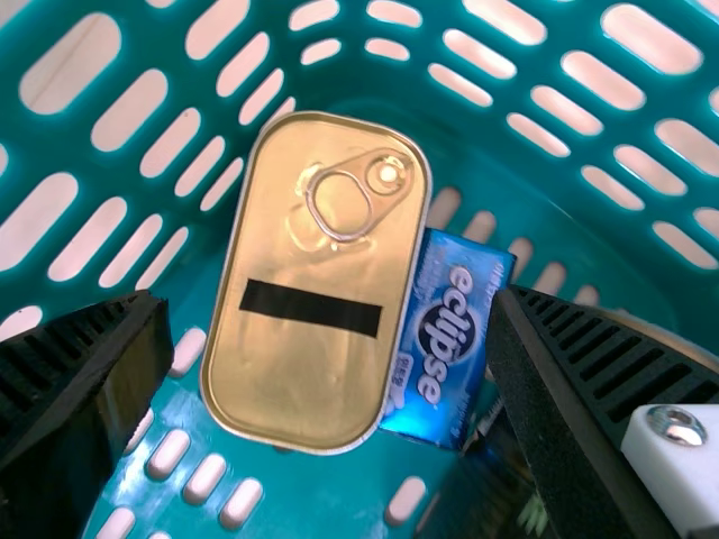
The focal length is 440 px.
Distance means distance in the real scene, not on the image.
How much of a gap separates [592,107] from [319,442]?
134mm

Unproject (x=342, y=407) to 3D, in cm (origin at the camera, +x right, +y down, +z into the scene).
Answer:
(-0.5, 4.4, 13.3)

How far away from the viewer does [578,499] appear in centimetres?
6.8

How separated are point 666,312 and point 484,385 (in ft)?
0.296

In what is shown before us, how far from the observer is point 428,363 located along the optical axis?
15.9 cm

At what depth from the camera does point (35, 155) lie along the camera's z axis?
8.3 centimetres

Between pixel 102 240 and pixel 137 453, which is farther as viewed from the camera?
pixel 137 453

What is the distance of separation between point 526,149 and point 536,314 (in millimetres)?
90

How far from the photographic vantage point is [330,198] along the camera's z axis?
0.136m

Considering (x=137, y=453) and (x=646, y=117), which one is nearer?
(x=646, y=117)

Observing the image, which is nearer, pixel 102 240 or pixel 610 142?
pixel 102 240

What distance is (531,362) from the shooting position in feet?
0.288

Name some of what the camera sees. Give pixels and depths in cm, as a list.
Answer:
- blue pack (451, 327): 16.0 cm

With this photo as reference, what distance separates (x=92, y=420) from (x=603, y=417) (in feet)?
0.287

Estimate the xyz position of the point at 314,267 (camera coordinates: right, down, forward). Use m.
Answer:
(-0.014, 0.002, 0.135)

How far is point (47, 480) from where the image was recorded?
0.215 ft

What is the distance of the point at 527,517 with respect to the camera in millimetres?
125

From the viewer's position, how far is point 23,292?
10.2 centimetres
